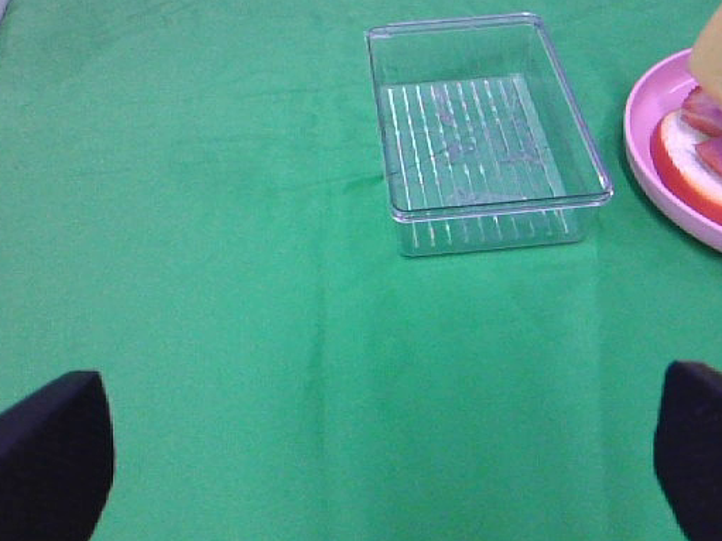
### So how far away from us is pixel (211,373) in this picture? A rough figure will do. Write numbers in words.
Forty centimetres

### From the camera's point of view, how much farther is pixel (434,342) than pixel (709,486)? A rough figure will do. Write numbers in words.
Thirty centimetres

### Distance of pixel (336,444) from the lens? A rough figure will do. Write numbers in words.
Thirty-eight centimetres

### depth from camera for pixel (204,54)
A rough figure will do. Write numbers in words.
Fifty-eight centimetres

### depth of pixel (615,462)
A rough figure will do. Write numbers in words.
Thirty-six centimetres

### How far is pixel (482,317) from where the picture was taken? A rough figure will do. Write numbers in words.
Forty-two centimetres

